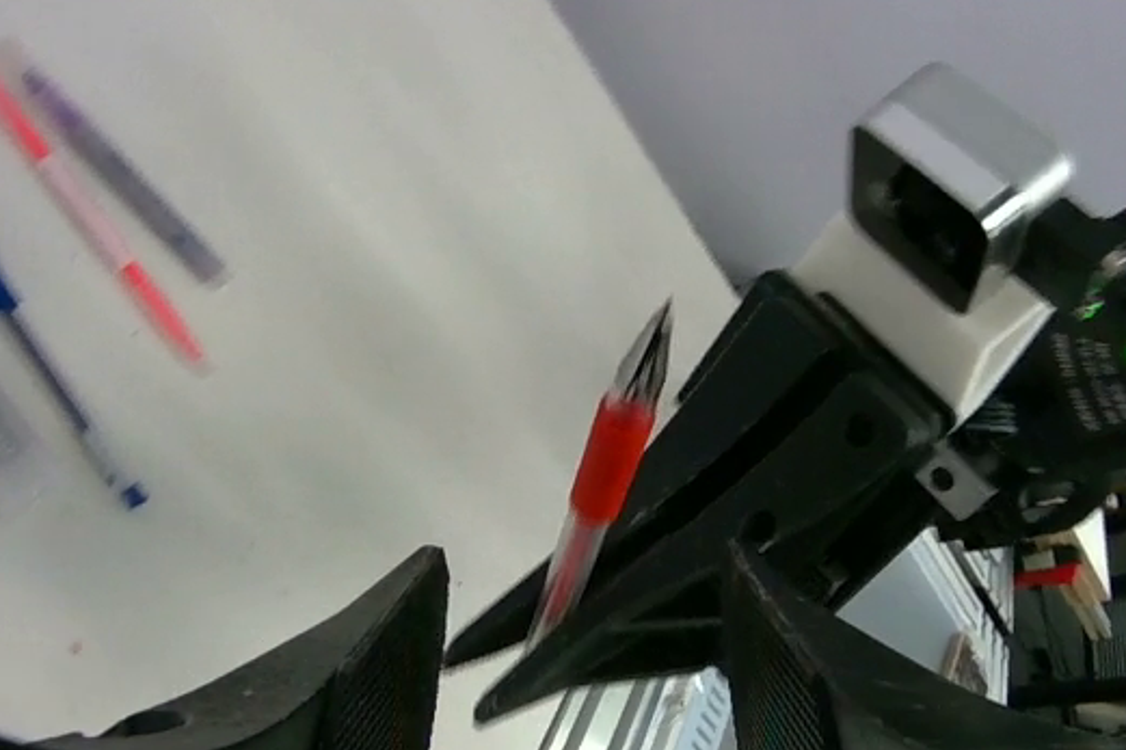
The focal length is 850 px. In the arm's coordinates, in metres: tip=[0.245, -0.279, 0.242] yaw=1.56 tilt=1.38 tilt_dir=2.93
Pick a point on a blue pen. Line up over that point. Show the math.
Blue pen: pixel (14, 323)
Where the gripper would land: (106, 695)
Offset right in the picture ≈ -0.060 m
Offset up in the picture ≈ 0.125 m
Picture right, in the arm's axes = (cos(yaw), sin(yaw)) = (cos(1.56), sin(1.56)) = (0.011, 1.000)
Picture up, in the arm's axes = (-sin(yaw), cos(yaw)) = (-1.000, 0.011)
Move = offset right · picture right + offset up · picture up = -0.060 · (0.011, 1.000) + 0.125 · (-1.000, 0.011) = (-0.126, -0.059) m
Target = tip + move = (0.245, -0.279) + (-0.126, -0.059) = (0.119, -0.338) m
Distance to move = √((-0.126)² + (-0.059)²) = 0.139 m
Lined up before the move (within 0.02 m)? 0.139 ≥ 0.02, so no
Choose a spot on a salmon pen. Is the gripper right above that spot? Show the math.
Salmon pen: pixel (83, 212)
Where the gripper would land: (106, 695)
Offset right in the picture ≈ -0.049 m
Offset up in the picture ≈ 0.182 m
Picture right, in the arm's axes = (cos(yaw), sin(yaw)) = (cos(1.56), sin(1.56)) = (0.011, 1.000)
Picture up, in the arm's axes = (-sin(yaw), cos(yaw)) = (-1.000, 0.011)
Move = offset right · picture right + offset up · picture up = -0.049 · (0.011, 1.000) + 0.182 · (-1.000, 0.011) = (-0.183, -0.047) m
Target = tip + move = (0.245, -0.279) + (-0.183, -0.047) = (0.062, -0.326) m
Distance to move = √((-0.183)² + (-0.047)²) = 0.189 m
Lined up (within 0.02 m)? 0.189 ≥ 0.02, so no
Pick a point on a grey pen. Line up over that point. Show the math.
Grey pen: pixel (126, 176)
Where the gripper would land: (106, 695)
Offset right in the picture ≈ -0.039 m (as if seen from straight overhead; perspective puts the point's pixel right of the landing spot)
Offset up in the picture ≈ 0.205 m
Picture right, in the arm's axes = (cos(yaw), sin(yaw)) = (cos(1.56), sin(1.56)) = (0.011, 1.000)
Picture up, in the arm's axes = (-sin(yaw), cos(yaw)) = (-1.000, 0.011)
Move = offset right · picture right + offset up · picture up = -0.039 · (0.011, 1.000) + 0.205 · (-1.000, 0.011) = (-0.205, -0.037) m
Target = tip + move = (0.245, -0.279) + (-0.205, -0.037) = (0.040, -0.316) m
Distance to move = √((-0.205)² + (-0.037)²) = 0.208 m
Lined up before the move (within 0.02 m)? 0.208 ≥ 0.02, so no
